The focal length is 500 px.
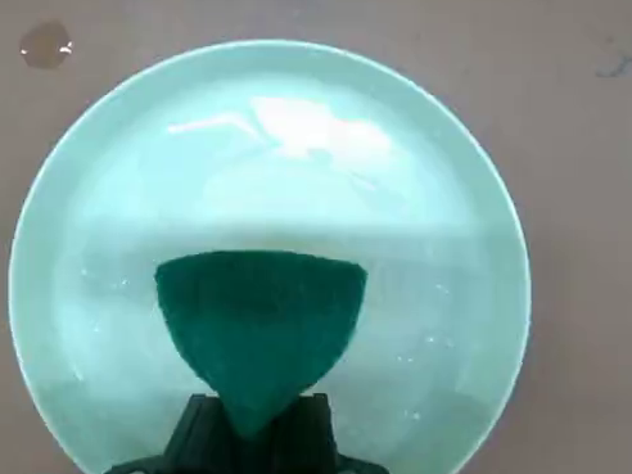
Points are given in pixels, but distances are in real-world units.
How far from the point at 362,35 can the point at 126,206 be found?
10.7 centimetres

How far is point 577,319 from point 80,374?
0.643 ft

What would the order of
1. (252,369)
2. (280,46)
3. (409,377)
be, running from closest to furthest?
(252,369) < (280,46) < (409,377)

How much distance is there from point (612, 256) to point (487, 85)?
0.270ft

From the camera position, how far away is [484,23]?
187 mm

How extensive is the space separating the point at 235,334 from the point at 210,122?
8.7 centimetres

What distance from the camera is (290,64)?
6.84 inches

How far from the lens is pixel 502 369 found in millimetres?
183

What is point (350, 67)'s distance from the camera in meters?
0.17

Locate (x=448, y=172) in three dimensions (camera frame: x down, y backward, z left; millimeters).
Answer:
(-23, -181, -47)

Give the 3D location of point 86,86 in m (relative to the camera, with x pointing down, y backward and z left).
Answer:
(-0.056, -0.182, 0.085)

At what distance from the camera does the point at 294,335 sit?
0.13 meters

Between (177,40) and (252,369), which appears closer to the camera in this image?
(252,369)

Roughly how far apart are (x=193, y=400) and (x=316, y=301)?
0.145ft

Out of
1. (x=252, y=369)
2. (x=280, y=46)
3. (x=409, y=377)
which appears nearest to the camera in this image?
(x=252, y=369)

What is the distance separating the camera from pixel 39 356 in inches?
6.96

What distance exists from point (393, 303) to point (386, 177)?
4.8 cm

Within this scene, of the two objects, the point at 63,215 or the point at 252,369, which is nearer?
the point at 252,369

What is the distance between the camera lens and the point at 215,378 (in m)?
0.13

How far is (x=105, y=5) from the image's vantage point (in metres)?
0.18

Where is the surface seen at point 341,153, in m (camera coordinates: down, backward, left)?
(-0.030, -0.185, -0.009)

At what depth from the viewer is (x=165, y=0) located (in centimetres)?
18.1
